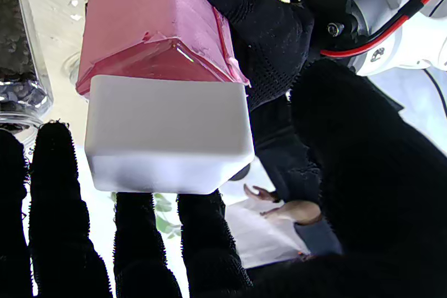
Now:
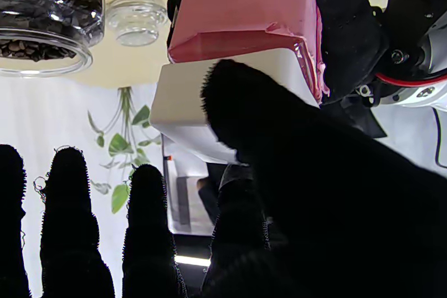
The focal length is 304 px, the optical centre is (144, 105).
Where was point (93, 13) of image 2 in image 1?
[28, 82]
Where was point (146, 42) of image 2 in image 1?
hidden
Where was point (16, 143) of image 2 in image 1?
hidden
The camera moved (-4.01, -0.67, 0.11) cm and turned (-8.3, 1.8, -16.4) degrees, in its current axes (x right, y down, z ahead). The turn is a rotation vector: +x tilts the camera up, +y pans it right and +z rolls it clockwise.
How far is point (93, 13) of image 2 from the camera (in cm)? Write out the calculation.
In image 1: (28, 82)
Lens distortion: small
With the camera's turn undone = (28, 82) rotated by (8.3, -1.8, 16.4) degrees = (32, 2)
Parallax in x = 32 - 93 = -61 px
Pixels from centre = 32 - 144 = -112 px
Depth = (focal length * move right - pixels from centre * move ahead) / parallax = (304 * (-4.01) - (-112) * 0.11) / (-61) = (-1219.04 - (-12.32)) / (-61) = -1206.72 / (-61) = 19.8 cm
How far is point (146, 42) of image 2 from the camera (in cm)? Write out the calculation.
In image 1: hidden, so can't triangulate
Depth by eye ~ 44.7 cm
